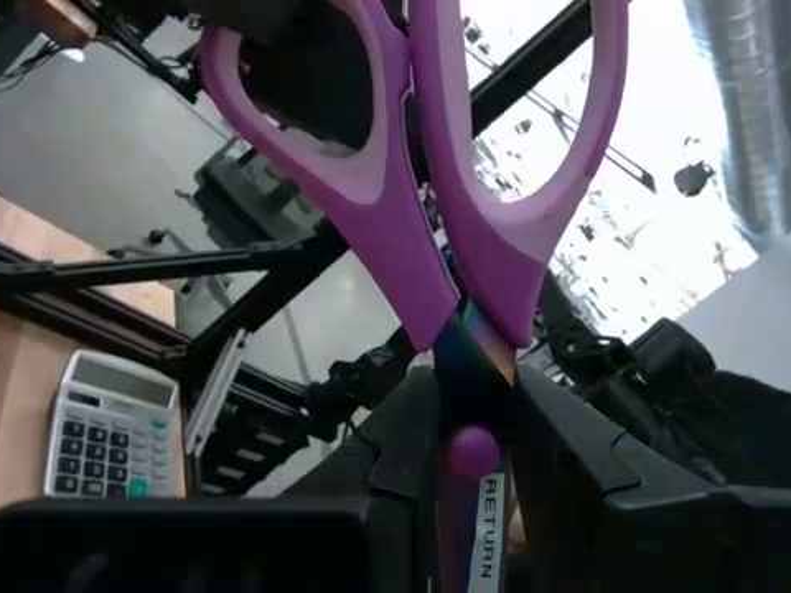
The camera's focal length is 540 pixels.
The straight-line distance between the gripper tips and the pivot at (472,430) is 0.017 m.
